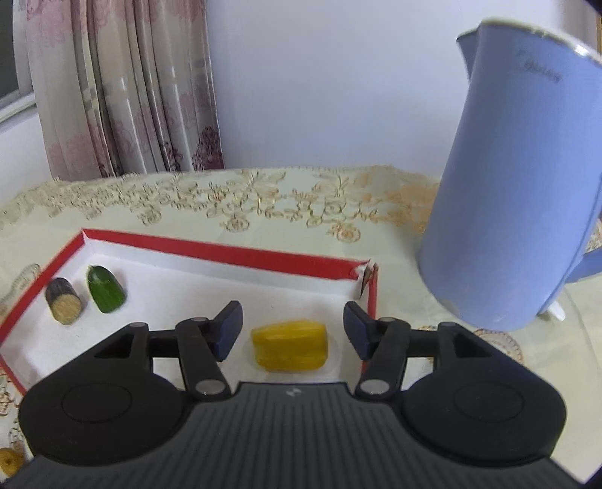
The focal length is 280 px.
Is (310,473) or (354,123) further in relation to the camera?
(354,123)

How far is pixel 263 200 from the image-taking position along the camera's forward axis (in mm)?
346

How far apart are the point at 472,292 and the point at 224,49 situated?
1118mm

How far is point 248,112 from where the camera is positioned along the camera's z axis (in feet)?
3.32

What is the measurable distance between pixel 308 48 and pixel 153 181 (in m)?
0.68

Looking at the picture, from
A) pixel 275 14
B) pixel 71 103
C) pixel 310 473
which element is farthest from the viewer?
pixel 275 14

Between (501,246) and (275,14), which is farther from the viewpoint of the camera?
(275,14)

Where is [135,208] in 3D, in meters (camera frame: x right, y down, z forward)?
(-0.218, -0.041, 0.343)

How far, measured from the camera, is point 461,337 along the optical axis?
75 millimetres

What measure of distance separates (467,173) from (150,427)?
21.7 centimetres

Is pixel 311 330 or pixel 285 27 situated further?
pixel 285 27

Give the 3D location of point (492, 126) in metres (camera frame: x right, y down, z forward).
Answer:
(0.129, -0.072, 0.137)

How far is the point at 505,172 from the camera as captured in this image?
0.14m

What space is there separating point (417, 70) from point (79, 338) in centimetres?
90.6

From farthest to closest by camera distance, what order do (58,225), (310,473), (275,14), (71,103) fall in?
(275,14) > (71,103) > (58,225) > (310,473)

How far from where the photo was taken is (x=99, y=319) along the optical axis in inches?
7.95

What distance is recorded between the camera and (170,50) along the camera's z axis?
0.71 metres

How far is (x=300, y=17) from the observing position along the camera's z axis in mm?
691

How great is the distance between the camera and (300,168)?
0.42 metres

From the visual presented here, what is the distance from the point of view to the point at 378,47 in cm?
64.6

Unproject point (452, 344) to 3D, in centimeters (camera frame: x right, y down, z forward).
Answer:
(4.9, 3.2, 7.1)

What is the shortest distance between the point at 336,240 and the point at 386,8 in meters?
0.73

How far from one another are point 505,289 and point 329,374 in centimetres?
14.7
